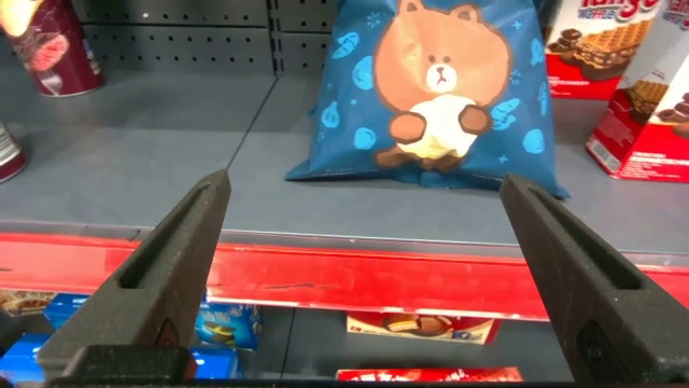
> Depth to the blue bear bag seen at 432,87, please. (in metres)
0.235 metres
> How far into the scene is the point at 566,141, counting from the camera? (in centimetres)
33.9 centimetres
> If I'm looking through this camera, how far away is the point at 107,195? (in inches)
10.5 inches
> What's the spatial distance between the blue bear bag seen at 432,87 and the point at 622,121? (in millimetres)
176 millimetres
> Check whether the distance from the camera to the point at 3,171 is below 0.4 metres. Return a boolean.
true
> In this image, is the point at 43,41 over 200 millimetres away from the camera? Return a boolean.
true
